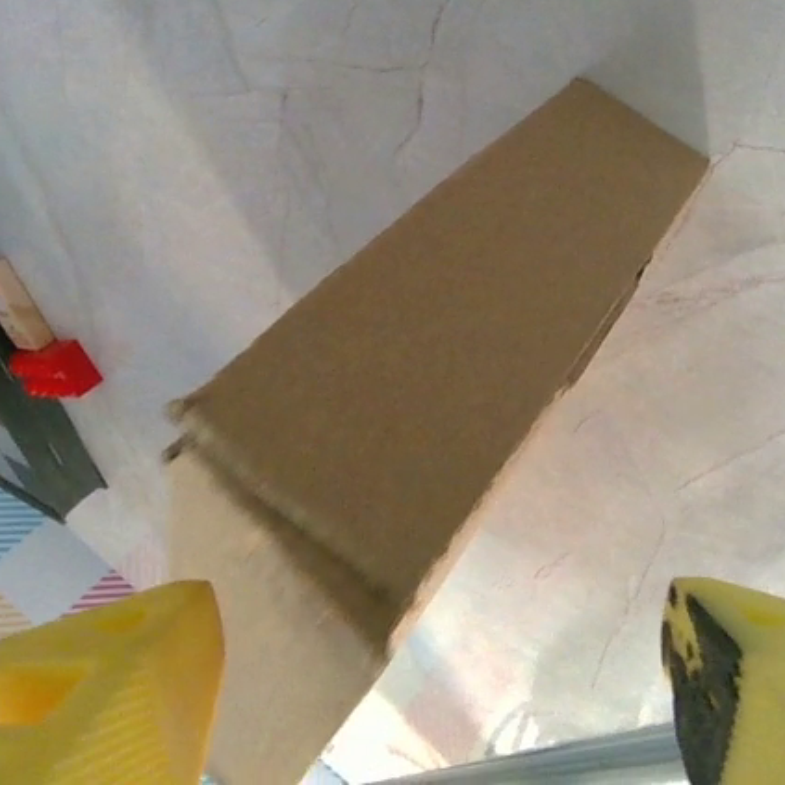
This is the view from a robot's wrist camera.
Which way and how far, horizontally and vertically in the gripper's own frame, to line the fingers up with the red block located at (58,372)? To line the gripper up with the red block located at (58,372) in its own frame, it should move 0.229 m to the left and 0.140 m down.
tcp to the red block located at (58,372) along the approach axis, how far Depth-wise, along the approach, the red block located at (58,372) lies in front of the fingers by 0.321 m.
